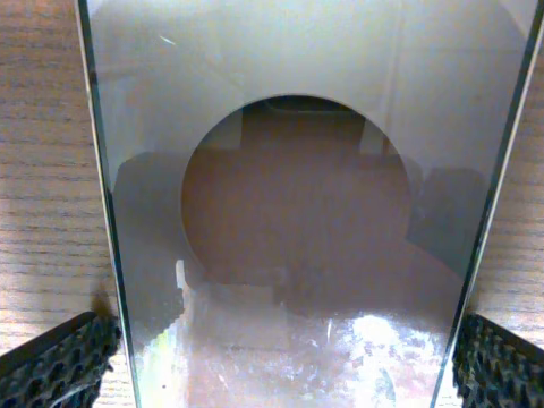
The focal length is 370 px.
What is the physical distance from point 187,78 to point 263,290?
0.047m

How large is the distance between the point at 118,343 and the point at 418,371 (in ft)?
0.256

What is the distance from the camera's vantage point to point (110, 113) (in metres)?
0.070

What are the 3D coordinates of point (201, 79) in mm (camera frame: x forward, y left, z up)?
(67, 13, 23)

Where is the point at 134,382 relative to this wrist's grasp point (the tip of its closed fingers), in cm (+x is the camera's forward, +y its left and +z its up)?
(0.2, 3.8, -1.3)

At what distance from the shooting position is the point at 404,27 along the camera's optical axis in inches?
2.48

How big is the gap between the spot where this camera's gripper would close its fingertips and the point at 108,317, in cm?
4.4

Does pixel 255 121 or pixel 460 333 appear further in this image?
pixel 460 333

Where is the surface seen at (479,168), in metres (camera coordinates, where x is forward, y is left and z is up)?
(0.073, -0.042, 0.007)

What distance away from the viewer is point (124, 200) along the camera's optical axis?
0.076 m

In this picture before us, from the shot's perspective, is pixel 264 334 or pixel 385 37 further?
pixel 264 334

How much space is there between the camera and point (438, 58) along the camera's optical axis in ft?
0.213

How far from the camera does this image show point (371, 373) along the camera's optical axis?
0.091m

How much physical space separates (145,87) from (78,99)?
18mm

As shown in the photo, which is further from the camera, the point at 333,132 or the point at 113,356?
the point at 113,356

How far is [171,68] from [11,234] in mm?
58

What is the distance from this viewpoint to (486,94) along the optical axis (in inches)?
2.65

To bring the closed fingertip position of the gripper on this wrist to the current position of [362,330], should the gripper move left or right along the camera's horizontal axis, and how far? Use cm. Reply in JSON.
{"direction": "right", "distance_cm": 2.0}

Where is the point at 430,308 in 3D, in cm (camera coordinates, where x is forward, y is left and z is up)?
(8.5, -3.7, -2.5)

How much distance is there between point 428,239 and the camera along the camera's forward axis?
7.9 centimetres

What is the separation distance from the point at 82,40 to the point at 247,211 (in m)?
0.046

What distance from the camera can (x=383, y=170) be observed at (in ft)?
0.241

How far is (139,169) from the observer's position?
7.4cm
